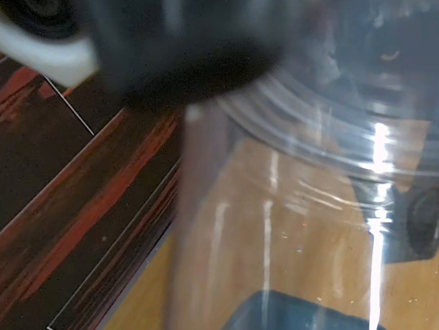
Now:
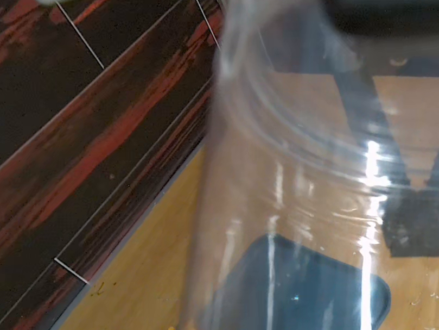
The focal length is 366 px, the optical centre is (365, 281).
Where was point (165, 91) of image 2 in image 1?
[155, 150]
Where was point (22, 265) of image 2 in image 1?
out of view
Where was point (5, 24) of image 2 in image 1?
out of view
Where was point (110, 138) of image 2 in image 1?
[101, 201]
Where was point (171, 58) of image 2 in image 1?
[160, 118]
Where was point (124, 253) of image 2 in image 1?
[118, 314]
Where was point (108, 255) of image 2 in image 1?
[102, 317]
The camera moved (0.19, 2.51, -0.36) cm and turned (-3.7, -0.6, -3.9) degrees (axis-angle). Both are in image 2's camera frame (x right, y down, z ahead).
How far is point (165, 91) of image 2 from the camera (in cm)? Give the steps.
Same point in image 1: (155, 150)
Lens distortion: small, but non-square pixels can throw off triangulation
Depth by eye ≈ 59.4 cm
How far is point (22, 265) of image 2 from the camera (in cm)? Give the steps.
Same point in image 1: out of view, so can't triangulate
Depth by eye ≈ 45.7 cm
